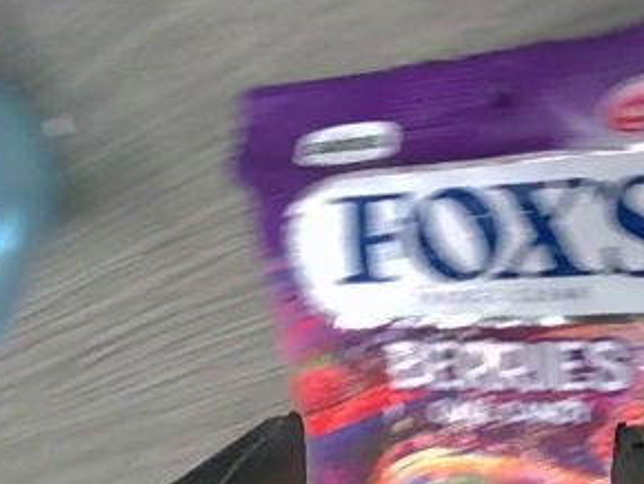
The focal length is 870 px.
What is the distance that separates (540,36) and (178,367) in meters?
0.149

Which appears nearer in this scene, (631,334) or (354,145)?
(631,334)

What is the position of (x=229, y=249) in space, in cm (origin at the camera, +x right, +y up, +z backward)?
(-2.4, -0.3, -24.7)

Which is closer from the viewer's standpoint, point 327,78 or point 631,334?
point 631,334

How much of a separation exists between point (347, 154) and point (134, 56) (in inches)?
2.96

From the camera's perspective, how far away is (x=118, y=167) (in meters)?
0.261

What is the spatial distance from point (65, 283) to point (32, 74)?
0.063 m

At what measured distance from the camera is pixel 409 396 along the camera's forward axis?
0.194m

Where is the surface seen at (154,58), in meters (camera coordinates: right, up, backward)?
(-0.042, 0.047, -0.244)

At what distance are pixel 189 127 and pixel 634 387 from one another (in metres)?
0.136

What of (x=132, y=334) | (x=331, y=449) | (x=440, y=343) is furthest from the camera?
(x=132, y=334)

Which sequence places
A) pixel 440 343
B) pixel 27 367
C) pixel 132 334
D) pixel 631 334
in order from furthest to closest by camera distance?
1. pixel 27 367
2. pixel 132 334
3. pixel 440 343
4. pixel 631 334

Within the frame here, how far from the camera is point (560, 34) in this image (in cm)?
18.2

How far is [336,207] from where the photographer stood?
20.0 cm

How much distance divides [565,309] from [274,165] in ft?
0.263

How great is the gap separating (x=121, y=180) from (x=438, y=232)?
0.112 meters

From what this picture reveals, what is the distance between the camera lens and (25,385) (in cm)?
31.3

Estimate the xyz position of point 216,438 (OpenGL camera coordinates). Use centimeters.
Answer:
(-3.2, -6.1, -27.1)

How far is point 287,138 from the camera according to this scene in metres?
0.217

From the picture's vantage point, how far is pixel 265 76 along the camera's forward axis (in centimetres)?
22.6

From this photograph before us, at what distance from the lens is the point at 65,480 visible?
317mm

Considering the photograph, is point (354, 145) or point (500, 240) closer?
point (500, 240)

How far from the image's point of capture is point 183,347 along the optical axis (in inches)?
10.54
